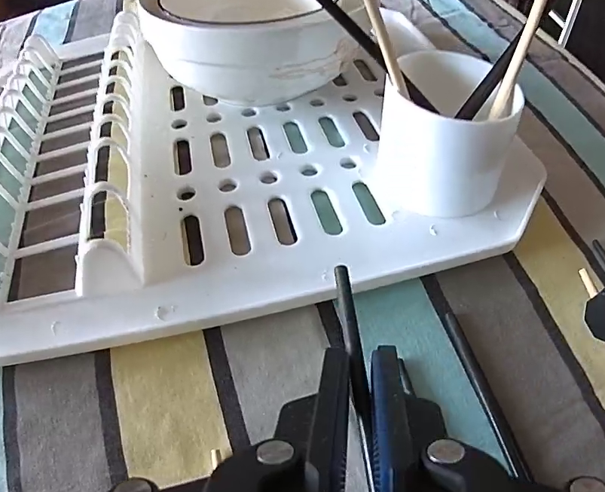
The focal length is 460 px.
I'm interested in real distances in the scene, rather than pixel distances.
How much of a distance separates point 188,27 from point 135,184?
0.087m

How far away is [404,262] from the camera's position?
0.204 meters

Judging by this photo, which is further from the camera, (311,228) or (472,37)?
(472,37)

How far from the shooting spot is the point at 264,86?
0.248 metres

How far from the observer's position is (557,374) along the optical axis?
0.184 meters

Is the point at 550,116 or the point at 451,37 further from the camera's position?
the point at 451,37

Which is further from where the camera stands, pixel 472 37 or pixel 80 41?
pixel 472 37

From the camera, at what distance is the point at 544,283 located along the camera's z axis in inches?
8.45

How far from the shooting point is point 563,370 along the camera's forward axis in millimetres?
185

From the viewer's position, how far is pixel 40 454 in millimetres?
158

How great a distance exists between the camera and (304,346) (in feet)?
0.637

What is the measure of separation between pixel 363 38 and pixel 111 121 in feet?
0.560

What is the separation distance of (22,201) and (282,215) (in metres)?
0.154

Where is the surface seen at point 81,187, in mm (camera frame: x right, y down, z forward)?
(-127, -33, 243)

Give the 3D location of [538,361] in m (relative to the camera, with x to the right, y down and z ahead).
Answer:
(0.107, 0.054, 0.188)

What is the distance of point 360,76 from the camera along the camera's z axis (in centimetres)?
31.3

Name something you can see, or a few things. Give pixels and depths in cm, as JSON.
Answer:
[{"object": "white utensil cup", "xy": [449, 134], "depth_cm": 18.6}, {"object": "white drying rack", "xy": [244, 296], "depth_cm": 19.5}, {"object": "black chopstick", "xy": [347, 319], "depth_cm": 13.7}, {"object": "white bowl", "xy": [252, 25], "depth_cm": 21.7}]

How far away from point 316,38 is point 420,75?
0.188 feet
